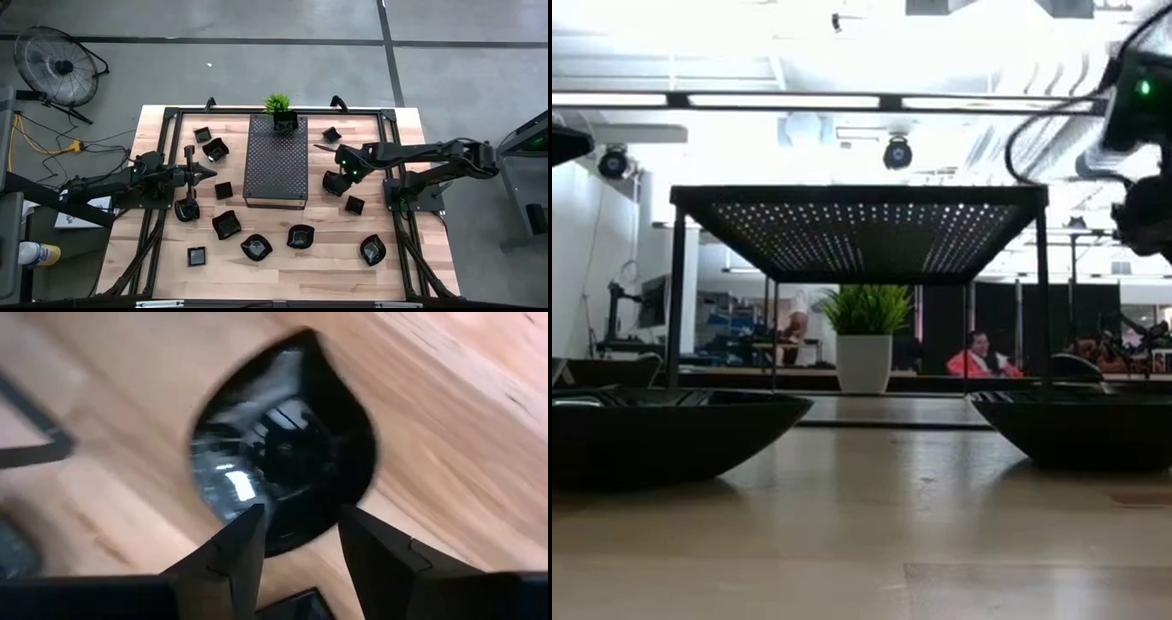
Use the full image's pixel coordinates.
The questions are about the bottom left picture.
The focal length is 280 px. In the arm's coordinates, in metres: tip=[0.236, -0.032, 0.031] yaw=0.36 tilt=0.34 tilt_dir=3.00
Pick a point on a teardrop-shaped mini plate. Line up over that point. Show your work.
Teardrop-shaped mini plate: pixel (287, 479)
Spot straight below the gripper: (315, 495)
Error right in the image ≈ -0.014 m
Error up in the image ≈ 0.008 m
Image right, in the arm's axes = (cos(yaw), sin(yaw)) = (cos(0.36), sin(0.36)) = (0.936, 0.352)
Image up, in the arm's axes = (-sin(yaw), cos(yaw)) = (-0.352, 0.936)
Move = error right * image right + error up * image up = -0.014 * (0.936, 0.352) + 0.008 * (-0.352, 0.936) = (-0.016, 0.003) m
Goal = tip + move = (0.236, -0.032) + (-0.016, 0.003) = (0.220, -0.029) m
Distance to move = sqrt((-0.016)^2 + 0.003^2) = 0.016 m
Lined up already (within 0.02 m)? 0.016 < 0.02, so yes
